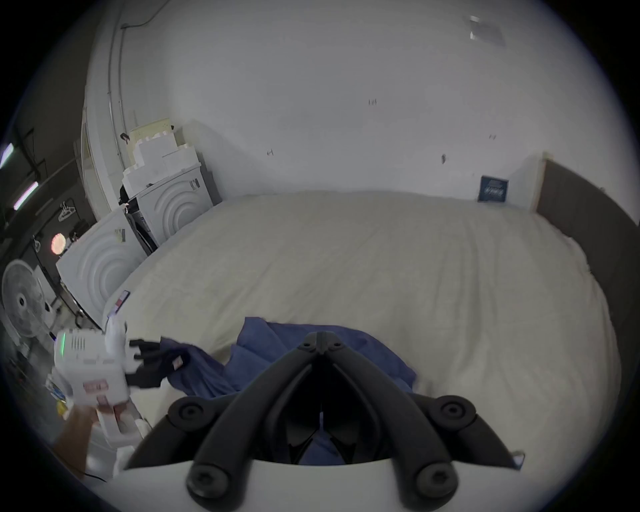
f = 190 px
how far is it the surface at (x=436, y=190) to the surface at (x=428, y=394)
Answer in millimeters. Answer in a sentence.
That's roughly 934 millimeters.
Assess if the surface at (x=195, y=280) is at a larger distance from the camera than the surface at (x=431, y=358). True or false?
True.
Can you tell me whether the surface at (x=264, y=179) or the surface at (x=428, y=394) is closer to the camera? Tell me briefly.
The surface at (x=428, y=394).
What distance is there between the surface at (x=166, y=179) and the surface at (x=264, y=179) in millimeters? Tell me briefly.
approx 691 millimeters
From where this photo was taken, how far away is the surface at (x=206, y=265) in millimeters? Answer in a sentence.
The depth is 582 millimeters.
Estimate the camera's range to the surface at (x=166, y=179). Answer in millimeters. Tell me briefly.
Somewhere near 911 millimeters.
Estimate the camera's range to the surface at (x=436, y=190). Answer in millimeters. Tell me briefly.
Approximately 822 millimeters.
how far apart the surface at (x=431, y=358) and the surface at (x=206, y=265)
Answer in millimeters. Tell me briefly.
683 millimeters
